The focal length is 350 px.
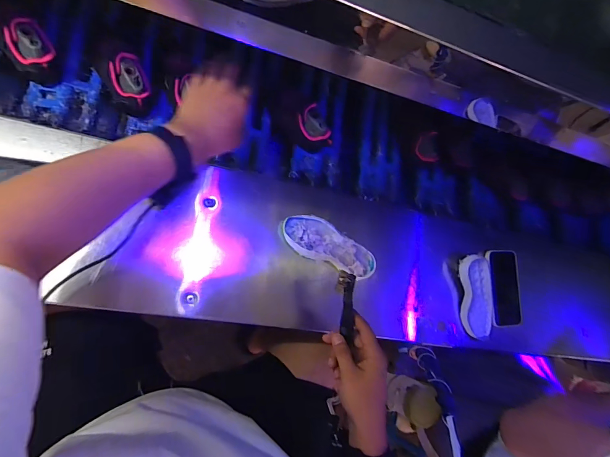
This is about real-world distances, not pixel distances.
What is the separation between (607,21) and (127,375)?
0.899 metres

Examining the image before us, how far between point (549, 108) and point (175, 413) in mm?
1124

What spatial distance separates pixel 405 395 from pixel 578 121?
1.154m

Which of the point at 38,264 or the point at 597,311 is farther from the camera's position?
the point at 597,311

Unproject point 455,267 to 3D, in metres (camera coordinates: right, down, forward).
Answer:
(0.297, 0.076, 0.690)

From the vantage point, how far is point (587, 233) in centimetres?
91.9

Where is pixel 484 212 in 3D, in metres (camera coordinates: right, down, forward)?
(0.403, -0.037, 0.781)

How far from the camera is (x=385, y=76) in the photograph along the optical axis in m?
0.753

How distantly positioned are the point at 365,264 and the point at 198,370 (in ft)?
2.922

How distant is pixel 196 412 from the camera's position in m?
0.472

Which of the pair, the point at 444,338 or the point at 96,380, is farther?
the point at 444,338

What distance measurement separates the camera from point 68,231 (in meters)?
0.340

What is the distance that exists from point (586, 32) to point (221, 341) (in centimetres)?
124.5

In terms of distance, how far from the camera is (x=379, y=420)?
1.517ft

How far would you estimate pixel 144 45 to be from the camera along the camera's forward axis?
58.8 centimetres

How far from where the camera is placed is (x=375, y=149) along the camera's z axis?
2.421 ft

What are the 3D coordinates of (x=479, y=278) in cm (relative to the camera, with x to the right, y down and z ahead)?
(34.5, 9.9, 69.2)

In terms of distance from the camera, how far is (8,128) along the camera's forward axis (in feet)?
1.598

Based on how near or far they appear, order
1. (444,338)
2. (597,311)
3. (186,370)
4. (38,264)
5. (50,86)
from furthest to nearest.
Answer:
(186,370) → (597,311) → (444,338) → (50,86) → (38,264)

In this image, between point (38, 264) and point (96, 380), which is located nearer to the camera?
point (38, 264)

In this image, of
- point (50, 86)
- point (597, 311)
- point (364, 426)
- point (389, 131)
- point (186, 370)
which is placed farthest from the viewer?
point (186, 370)

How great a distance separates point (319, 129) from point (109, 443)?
0.511 m

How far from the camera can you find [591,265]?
0.914m
